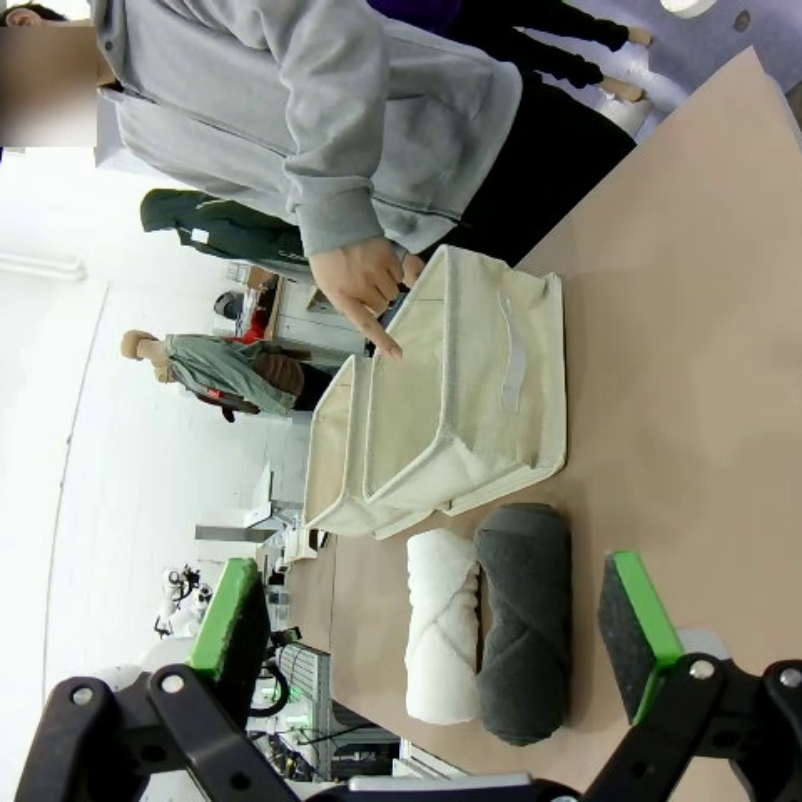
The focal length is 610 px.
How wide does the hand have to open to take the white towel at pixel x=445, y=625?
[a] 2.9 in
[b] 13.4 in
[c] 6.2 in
[a]
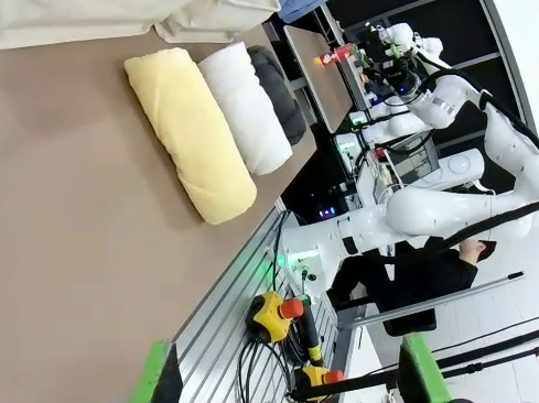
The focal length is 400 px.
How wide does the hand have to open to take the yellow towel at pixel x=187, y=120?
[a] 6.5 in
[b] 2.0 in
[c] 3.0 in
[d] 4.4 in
[c]
